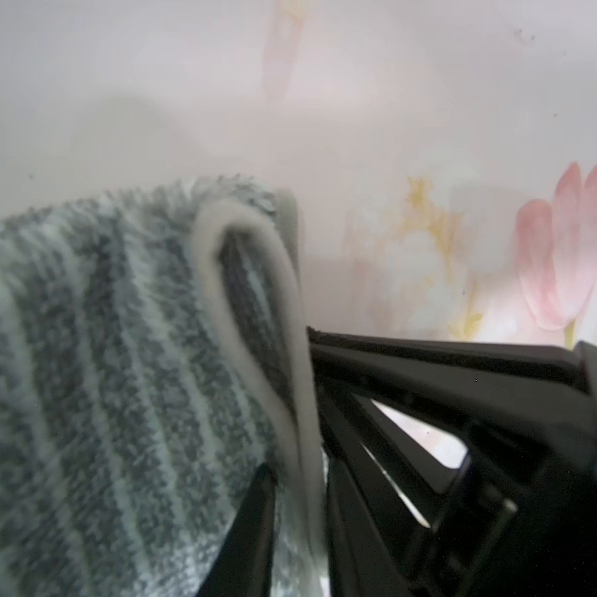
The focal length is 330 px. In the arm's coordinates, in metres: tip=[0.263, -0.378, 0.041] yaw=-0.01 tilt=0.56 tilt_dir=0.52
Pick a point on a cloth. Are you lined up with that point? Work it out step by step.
Cloth: pixel (54, 426)
Where the gripper would land: (303, 480)
Offset right in the picture ≈ -0.057 m
Offset up in the picture ≈ 0.023 m
Picture right, in the arm's axes = (cos(yaw), sin(yaw)) = (cos(-0.01), sin(-0.01)) = (1.000, -0.010)
Picture up, in the arm's axes = (-sin(yaw), cos(yaw)) = (0.010, 1.000)
Move = offset right × picture right + offset up × picture up = -0.057 × (1.000, -0.010) + 0.023 × (0.010, 1.000) = (-0.057, 0.024) m
Target = tip + move = (0.263, -0.378) + (-0.057, 0.024) = (0.206, -0.354) m
Distance to move = √((-0.057)² + 0.024²) = 0.062 m
Lined up (within 0.02 m)? 0.062 ≥ 0.02, so no
